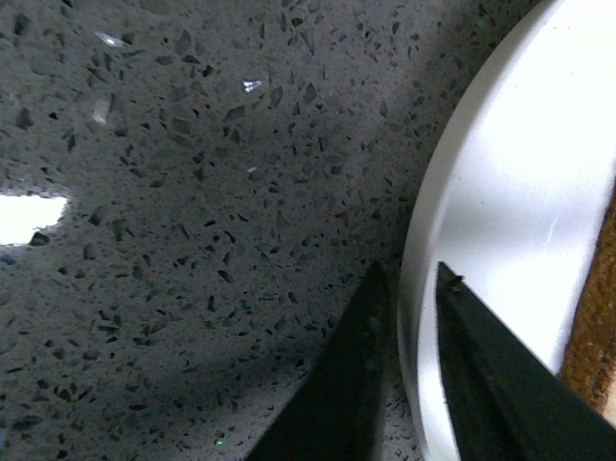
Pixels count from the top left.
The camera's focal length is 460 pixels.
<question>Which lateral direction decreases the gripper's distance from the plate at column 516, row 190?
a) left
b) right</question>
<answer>b</answer>
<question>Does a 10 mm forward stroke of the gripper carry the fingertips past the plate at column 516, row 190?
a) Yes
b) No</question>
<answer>b</answer>
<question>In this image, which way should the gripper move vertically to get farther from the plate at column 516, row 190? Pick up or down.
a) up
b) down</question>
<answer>b</answer>
